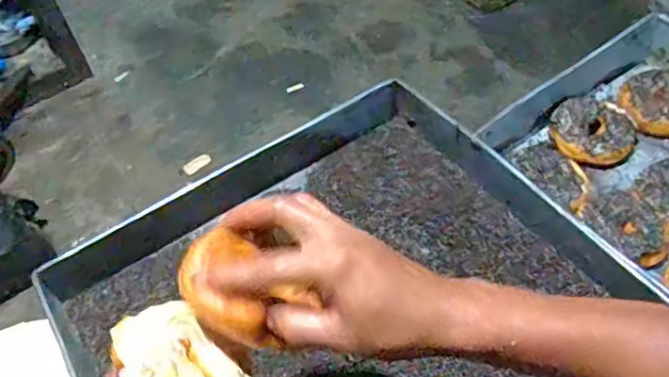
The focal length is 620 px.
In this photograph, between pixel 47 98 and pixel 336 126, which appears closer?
pixel 336 126

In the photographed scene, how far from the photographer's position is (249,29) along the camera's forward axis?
1.699 m

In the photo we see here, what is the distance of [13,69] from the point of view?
1565 mm

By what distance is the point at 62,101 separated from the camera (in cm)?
158.3

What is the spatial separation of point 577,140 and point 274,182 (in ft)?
1.228

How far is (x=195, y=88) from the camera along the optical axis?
1.600 metres

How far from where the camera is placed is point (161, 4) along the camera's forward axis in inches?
76.26

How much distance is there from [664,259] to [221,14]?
1.450 m

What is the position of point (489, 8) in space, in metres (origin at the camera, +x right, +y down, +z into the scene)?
(0.396, -0.454, 1.605)

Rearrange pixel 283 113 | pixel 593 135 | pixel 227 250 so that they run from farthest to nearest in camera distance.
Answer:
pixel 283 113 > pixel 593 135 > pixel 227 250

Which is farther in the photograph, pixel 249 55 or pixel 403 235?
pixel 249 55

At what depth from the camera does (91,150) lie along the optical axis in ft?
4.800

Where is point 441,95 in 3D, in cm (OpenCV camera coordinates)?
(24.2, -20.6, 140.3)

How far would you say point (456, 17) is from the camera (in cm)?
160.1

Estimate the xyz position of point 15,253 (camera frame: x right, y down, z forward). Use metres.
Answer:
(-0.602, 0.123, 1.166)

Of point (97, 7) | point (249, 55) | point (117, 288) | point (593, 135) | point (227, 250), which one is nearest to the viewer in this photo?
point (227, 250)

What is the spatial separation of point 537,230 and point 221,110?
1.026 metres

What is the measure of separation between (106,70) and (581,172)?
1.314m

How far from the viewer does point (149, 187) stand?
1.326 meters

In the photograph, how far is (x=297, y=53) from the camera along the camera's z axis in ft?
5.048

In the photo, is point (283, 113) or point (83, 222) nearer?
point (83, 222)

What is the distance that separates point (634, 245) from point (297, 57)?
1.040 m

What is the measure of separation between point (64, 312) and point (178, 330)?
1.021ft
